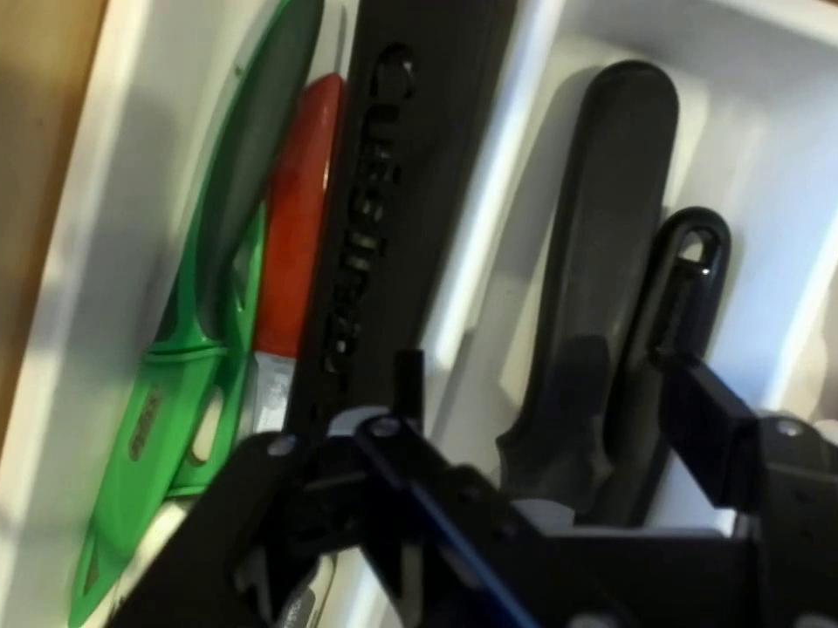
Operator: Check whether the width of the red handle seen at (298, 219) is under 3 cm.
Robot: Yes
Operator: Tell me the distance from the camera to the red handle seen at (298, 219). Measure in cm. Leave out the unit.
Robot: 19.5
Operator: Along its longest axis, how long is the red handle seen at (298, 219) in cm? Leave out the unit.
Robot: 8.3
